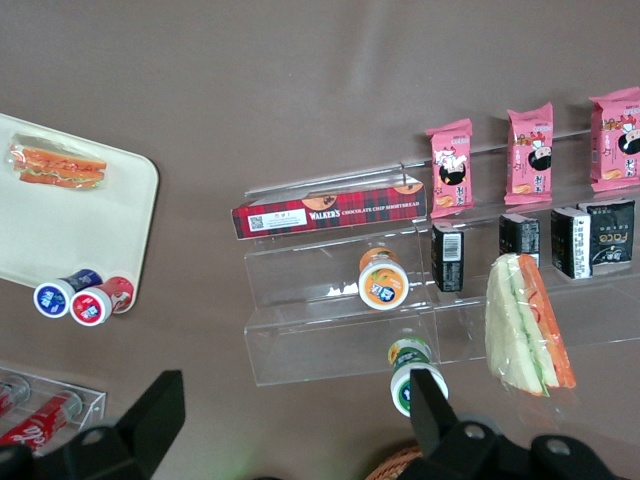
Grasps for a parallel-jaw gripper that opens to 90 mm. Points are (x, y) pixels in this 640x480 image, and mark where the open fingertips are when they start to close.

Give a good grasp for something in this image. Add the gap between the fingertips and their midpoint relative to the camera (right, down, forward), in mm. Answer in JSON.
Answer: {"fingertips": [[70, 319], [71, 267]], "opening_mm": 85, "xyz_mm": [-390, 83, 588]}

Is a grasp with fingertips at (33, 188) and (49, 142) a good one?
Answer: Yes

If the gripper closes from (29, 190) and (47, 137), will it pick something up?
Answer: Yes

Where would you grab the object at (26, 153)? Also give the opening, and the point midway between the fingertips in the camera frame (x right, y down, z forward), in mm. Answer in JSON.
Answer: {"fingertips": [[35, 190], [52, 143]], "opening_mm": 74, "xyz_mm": [-387, -101, 527]}

